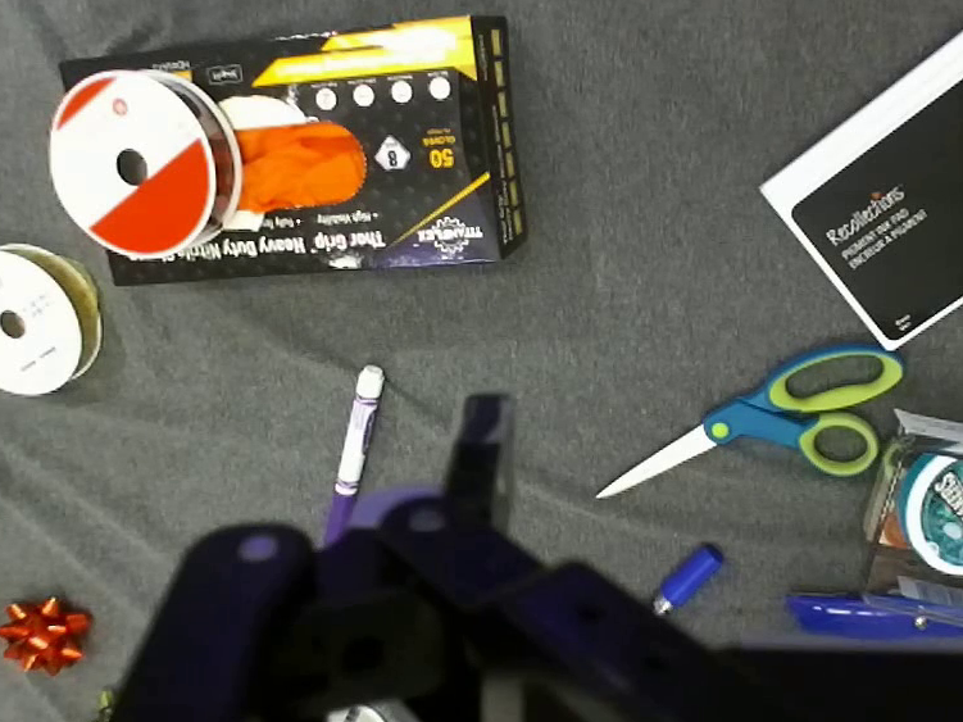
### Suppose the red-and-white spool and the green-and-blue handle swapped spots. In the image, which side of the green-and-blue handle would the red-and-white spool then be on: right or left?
right

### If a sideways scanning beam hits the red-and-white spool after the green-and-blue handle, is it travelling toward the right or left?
left

